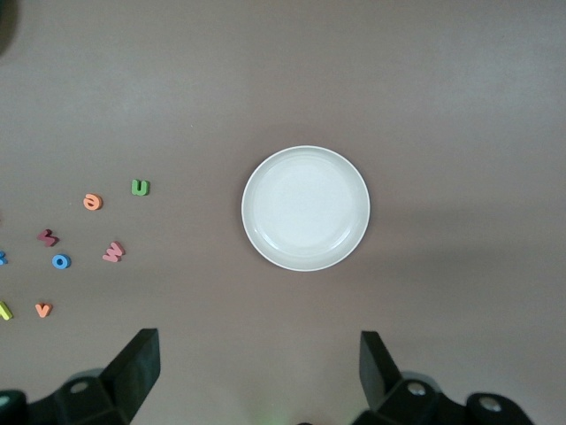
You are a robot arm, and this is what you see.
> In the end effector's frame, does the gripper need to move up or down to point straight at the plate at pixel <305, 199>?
up
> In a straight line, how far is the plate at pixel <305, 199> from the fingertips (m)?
0.392
